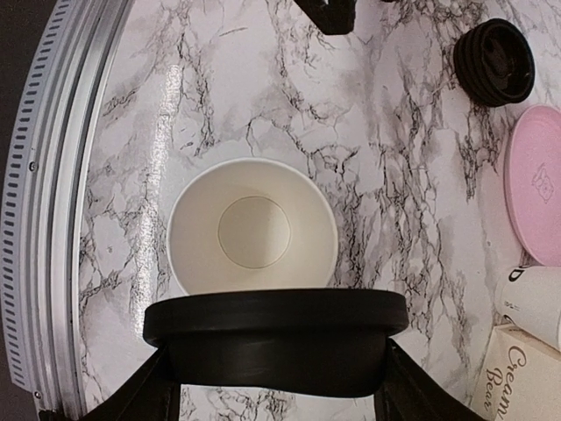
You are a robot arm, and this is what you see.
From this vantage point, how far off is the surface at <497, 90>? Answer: It's roughly 0.225 m from the lens.
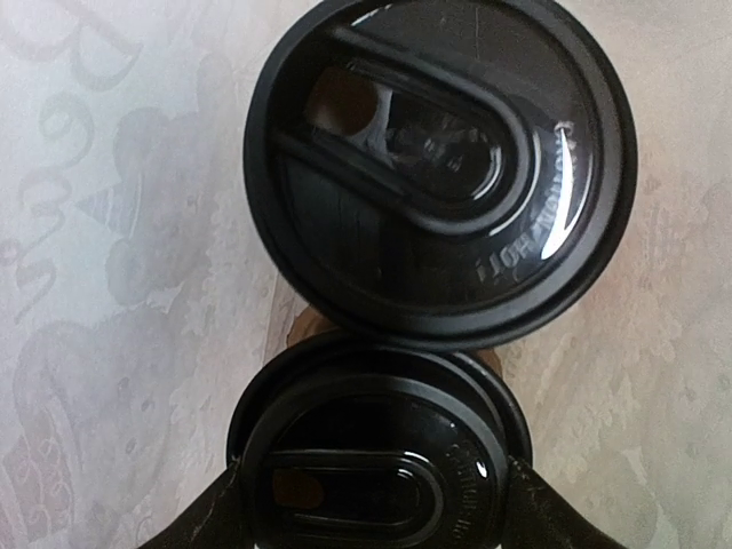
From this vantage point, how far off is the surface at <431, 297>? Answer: It's roughly 0.089 m from the lens.
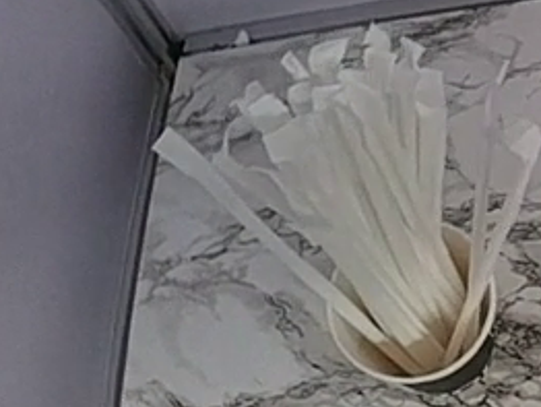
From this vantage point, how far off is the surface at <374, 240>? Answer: It's roughly 0.296 m from the lens.
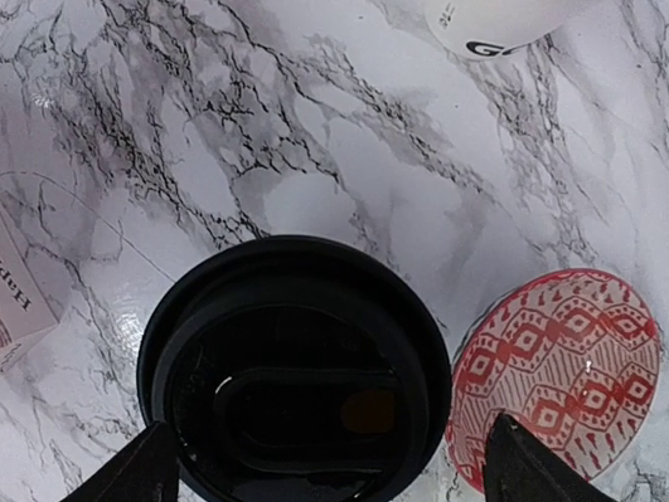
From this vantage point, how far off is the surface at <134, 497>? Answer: It's roughly 0.069 m from the lens.
